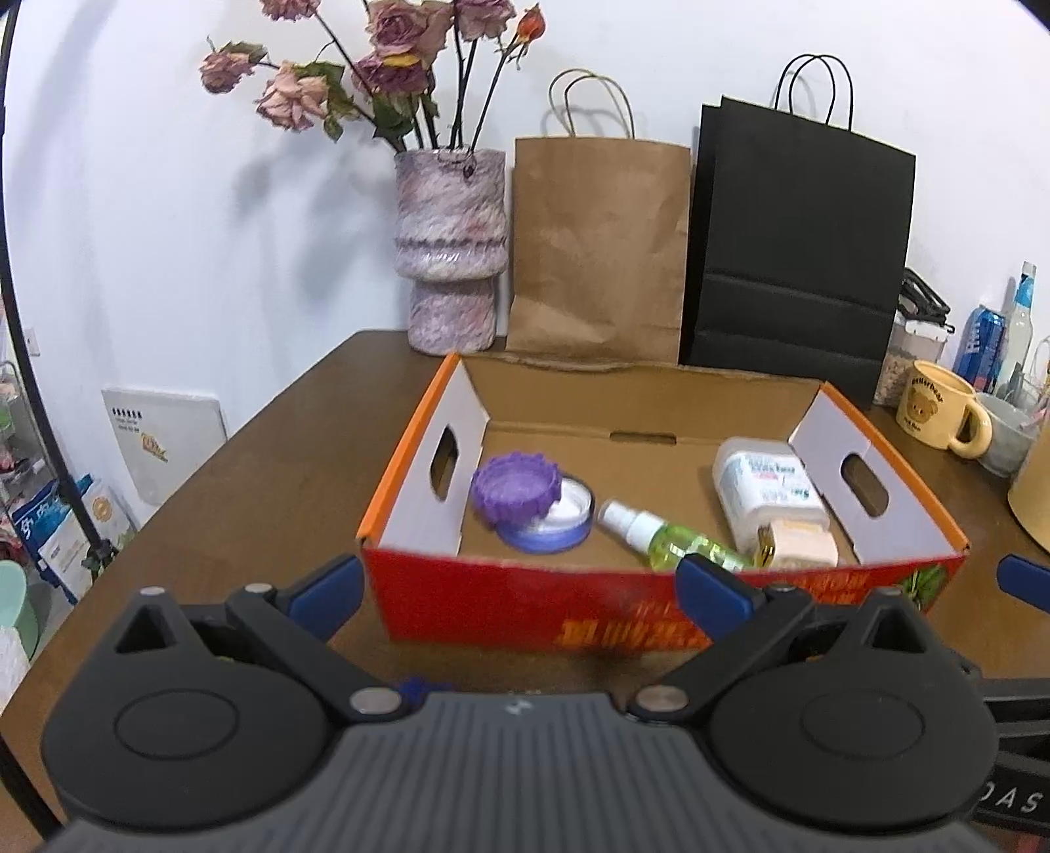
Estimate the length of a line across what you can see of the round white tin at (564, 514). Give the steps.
Actual size ≈ 6.1 cm
Endpoints: (518, 550), (591, 495)
Size in the image = √((591 - 518)² + (550 - 495)²) = 91 px
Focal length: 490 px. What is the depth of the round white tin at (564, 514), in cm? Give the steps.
Depth = focal length × actual size / size in the image = 490 × 6.1 / 91 = 32.8 cm
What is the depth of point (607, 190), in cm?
50.9
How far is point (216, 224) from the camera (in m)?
0.644
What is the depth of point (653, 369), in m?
0.396
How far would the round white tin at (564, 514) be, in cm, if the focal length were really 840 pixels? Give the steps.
Depth = focal length × actual size / size in the image = 840 × 6.1 / 91 = 56.3 cm
